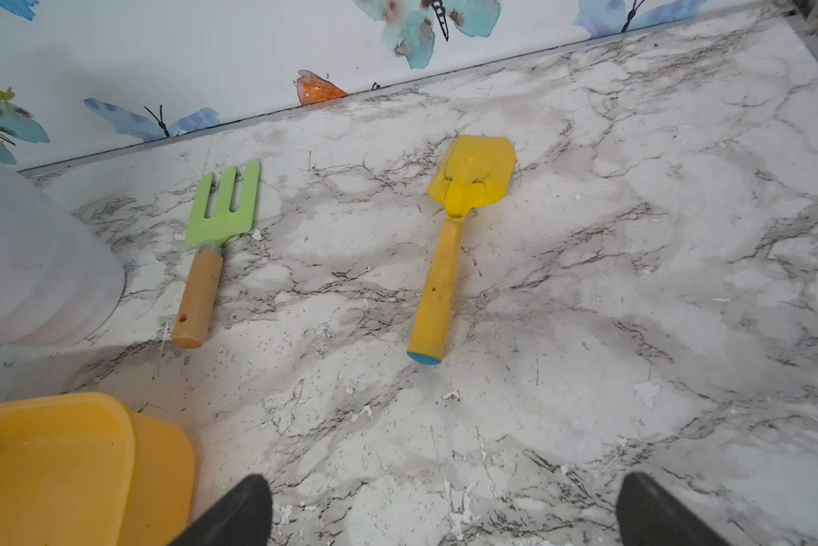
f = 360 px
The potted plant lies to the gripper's left.
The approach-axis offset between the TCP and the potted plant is 18.2 centimeters.
